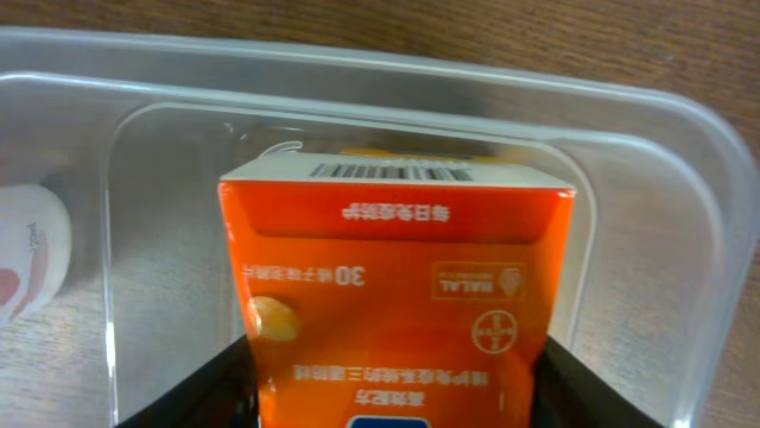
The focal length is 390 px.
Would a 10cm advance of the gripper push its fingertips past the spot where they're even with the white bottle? Yes
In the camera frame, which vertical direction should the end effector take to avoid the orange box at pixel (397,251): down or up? Down
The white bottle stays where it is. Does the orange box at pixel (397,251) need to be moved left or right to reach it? Left
